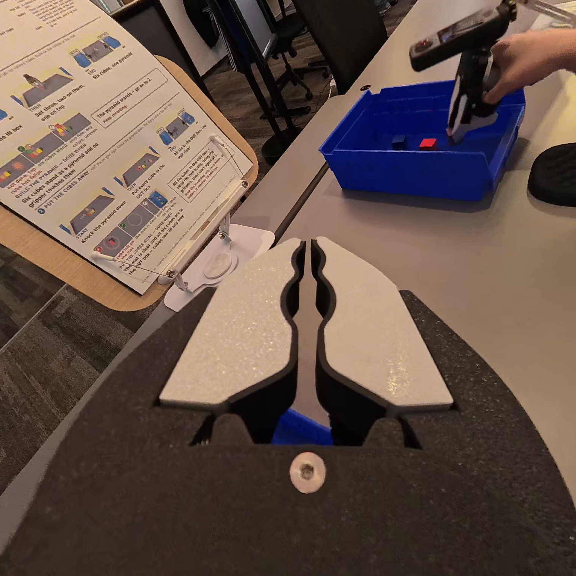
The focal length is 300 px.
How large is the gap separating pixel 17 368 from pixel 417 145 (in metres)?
2.603

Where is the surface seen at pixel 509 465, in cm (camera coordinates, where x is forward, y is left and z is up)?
(5.5, -4.0, -3.2)

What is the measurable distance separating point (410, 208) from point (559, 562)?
527 mm

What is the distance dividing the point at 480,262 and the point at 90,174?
0.530 m

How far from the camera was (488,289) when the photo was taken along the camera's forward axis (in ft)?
1.236

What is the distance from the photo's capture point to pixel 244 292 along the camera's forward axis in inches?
3.77

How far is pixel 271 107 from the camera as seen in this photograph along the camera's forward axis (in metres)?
2.840

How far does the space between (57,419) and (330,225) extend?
1.815 meters

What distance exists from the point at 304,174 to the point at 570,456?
2.105 ft

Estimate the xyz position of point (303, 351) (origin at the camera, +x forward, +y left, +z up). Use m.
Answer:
(0.444, -0.024, -0.088)

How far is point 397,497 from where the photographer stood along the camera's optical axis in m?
0.049

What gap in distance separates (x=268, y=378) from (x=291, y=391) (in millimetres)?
11

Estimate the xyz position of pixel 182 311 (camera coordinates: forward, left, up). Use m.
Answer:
(0.090, 0.029, -0.006)

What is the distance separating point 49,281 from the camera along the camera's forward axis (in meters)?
2.681

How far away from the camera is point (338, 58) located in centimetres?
112.3

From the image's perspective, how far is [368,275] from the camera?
101mm

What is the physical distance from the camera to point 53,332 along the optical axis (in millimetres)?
2184

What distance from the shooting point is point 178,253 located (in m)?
0.456
